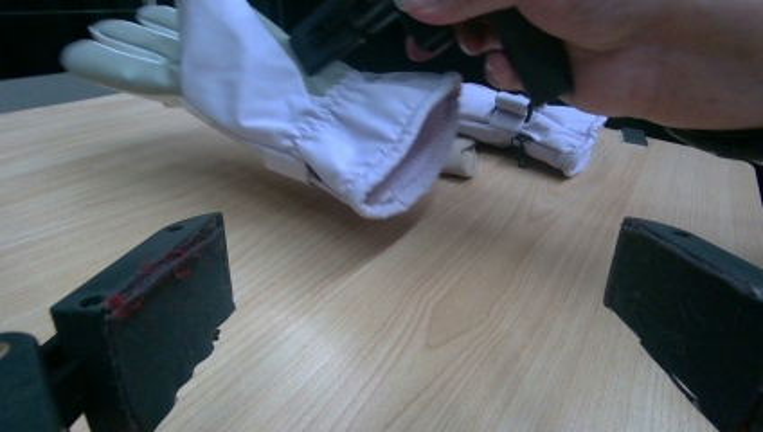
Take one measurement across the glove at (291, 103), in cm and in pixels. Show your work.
Real size ≈ 23.6 cm
Endpoints: (91, 34), (445, 157)
Apparent size = √((445 - 91)² + (157 - 34)²) = 375 px
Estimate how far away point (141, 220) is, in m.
0.234
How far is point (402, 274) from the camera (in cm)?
20.2
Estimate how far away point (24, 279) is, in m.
0.187
